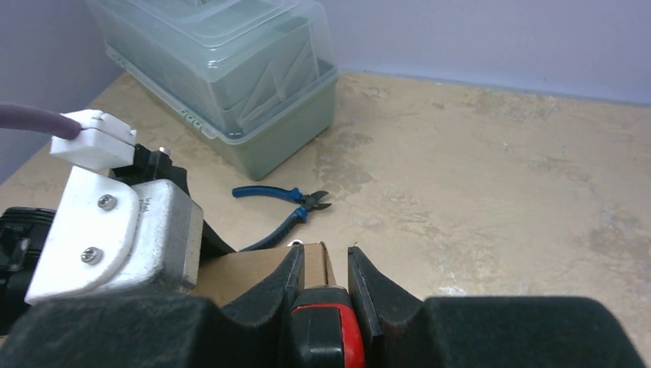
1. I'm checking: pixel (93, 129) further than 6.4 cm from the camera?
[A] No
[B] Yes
B
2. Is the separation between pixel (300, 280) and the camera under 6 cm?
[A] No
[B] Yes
A
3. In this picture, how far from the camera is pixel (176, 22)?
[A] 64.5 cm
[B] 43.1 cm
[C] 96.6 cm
B
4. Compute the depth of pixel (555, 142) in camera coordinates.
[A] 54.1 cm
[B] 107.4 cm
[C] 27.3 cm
A
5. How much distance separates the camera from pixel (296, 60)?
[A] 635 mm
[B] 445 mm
B
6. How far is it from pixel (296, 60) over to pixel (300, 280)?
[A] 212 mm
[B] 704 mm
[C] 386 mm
C
